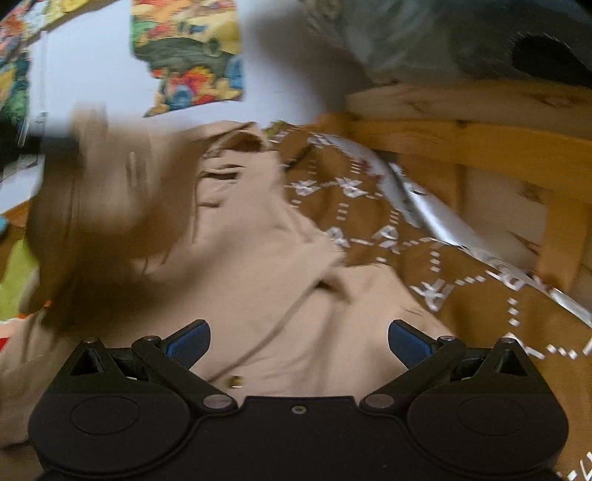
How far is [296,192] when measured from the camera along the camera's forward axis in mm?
378

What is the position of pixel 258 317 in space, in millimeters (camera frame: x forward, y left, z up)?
(246, 37, -58)

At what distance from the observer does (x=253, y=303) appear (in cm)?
25.4

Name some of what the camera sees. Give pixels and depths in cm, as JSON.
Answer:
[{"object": "silver strip", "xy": [426, 200], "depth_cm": 32.4}, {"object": "brown patterned bedcover", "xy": [481, 303], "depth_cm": 16.9}, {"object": "colourful poster", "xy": [189, 56], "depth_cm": 48.3}, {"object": "large beige garment", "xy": [266, 281], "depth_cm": 26.4}]

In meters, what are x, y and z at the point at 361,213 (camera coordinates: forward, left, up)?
(0.326, -0.074, 0.048)

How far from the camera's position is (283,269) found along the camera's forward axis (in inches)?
10.50

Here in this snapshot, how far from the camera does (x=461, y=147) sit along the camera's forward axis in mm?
280

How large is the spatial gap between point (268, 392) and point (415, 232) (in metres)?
0.222

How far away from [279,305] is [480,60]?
1.071 feet

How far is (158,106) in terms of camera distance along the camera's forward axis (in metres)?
0.514

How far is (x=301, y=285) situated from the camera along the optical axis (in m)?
0.248

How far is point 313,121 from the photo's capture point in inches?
24.47

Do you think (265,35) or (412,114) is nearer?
(412,114)

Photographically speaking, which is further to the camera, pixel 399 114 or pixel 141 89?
pixel 141 89

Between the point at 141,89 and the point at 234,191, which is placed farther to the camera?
the point at 141,89

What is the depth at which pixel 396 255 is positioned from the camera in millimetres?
273

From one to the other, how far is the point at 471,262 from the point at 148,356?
0.239 m

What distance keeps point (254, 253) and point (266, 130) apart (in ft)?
1.051
